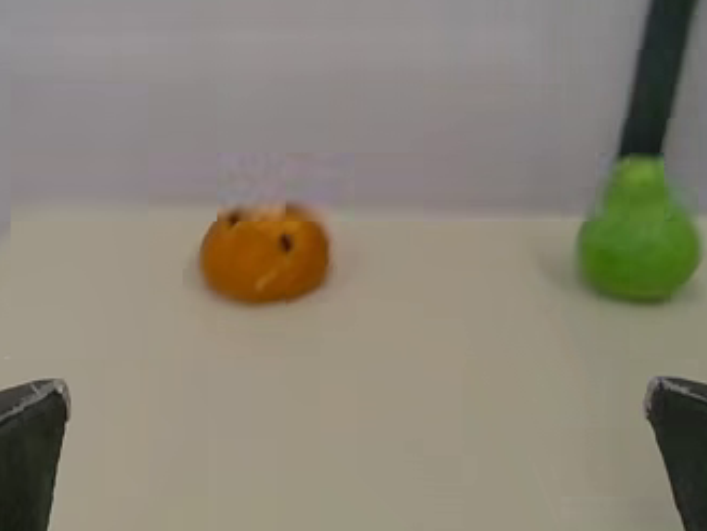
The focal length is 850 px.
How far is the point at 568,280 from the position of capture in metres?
0.56

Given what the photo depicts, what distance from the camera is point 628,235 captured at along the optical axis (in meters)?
0.52

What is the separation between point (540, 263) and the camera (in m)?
0.59

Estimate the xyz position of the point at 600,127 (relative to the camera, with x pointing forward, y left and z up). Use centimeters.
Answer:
(81.2, -22.6, 12.5)

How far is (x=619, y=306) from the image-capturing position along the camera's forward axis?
52.9 cm

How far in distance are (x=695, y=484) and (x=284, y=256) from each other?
0.42 meters

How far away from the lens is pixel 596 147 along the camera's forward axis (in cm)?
81.8

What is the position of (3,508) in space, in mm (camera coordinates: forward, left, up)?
(75, 32, -22)

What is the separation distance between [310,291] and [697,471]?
43.6 centimetres

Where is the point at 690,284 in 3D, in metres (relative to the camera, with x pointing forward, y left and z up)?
(0.560, -0.215, -0.014)

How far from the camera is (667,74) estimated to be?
0.79 metres

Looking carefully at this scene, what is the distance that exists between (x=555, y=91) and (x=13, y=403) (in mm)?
767

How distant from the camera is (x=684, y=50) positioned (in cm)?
77.9

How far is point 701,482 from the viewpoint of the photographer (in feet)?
0.30

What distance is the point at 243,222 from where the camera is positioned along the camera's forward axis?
51.1cm
